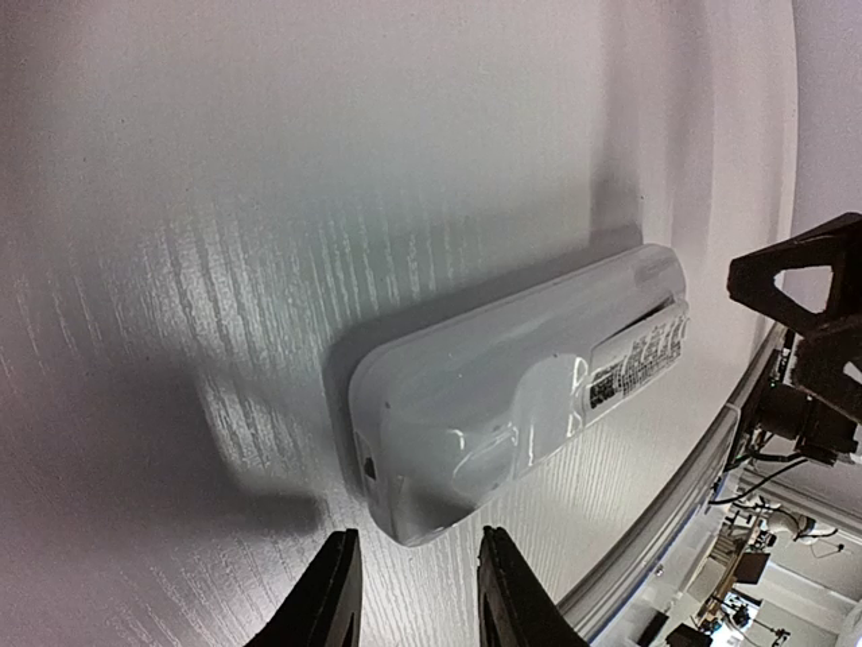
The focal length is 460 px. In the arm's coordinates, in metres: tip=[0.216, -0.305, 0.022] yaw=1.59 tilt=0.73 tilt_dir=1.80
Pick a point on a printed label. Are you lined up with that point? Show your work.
Printed label: at (640, 365)
Going straight down, the gripper lands at: (417, 553)
Error right in the picture ~ 0.076 m
Error up in the picture ~ 0.028 m
Picture right, in the arm's axes = (cos(yaw), sin(yaw)) = (cos(1.59), sin(1.59)) = (-0.019, 1.000)
Picture up, in the arm's axes = (-sin(yaw), cos(yaw)) = (-1.000, -0.019)
Move = error right * picture right + error up * picture up = 0.076 * (-0.019, 1.000) + 0.028 * (-1.000, -0.019) = (-0.029, 0.075) m
Target = tip + move = (0.216, -0.305) + (-0.029, 0.075) = (0.187, -0.230) m
Length of the move = sqrt((-0.029)**2 + 0.075**2) = 0.080 m
Lined up (within 0.02 m)? 0.080 >= 0.02, so no
